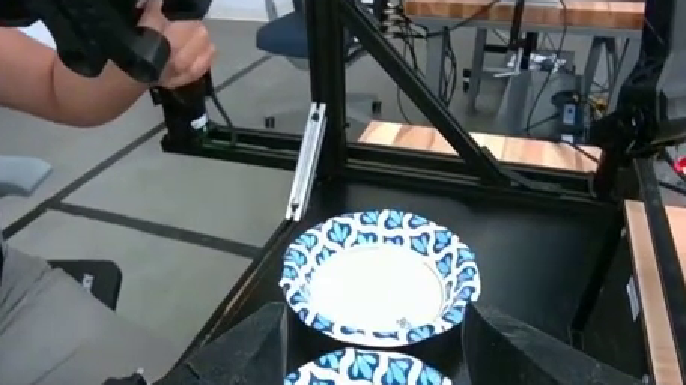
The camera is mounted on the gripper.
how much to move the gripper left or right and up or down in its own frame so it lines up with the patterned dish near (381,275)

right: 0.031 metres, then down: 0.154 metres

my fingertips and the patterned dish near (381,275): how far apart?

~0.407 metres

